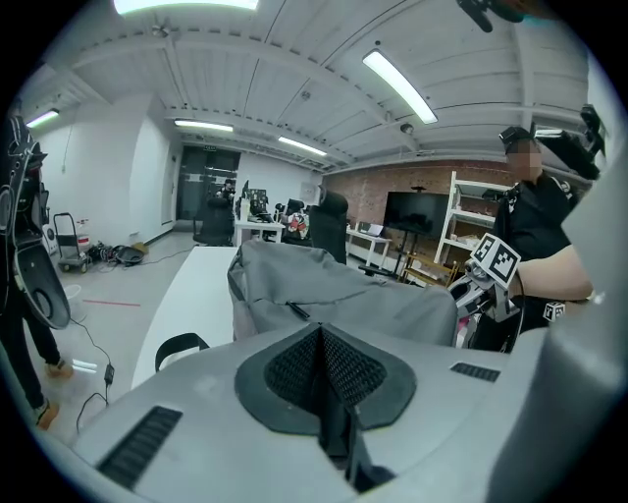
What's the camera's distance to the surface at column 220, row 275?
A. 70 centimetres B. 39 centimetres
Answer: B
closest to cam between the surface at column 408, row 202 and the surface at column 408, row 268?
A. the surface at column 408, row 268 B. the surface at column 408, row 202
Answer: A
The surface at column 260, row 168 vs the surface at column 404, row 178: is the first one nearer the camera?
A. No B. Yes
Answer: A
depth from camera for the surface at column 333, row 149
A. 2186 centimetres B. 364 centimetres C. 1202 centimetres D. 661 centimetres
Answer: B
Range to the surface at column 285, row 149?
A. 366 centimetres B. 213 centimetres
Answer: A
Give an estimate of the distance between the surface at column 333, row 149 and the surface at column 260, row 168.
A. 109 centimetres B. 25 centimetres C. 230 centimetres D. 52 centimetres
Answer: C
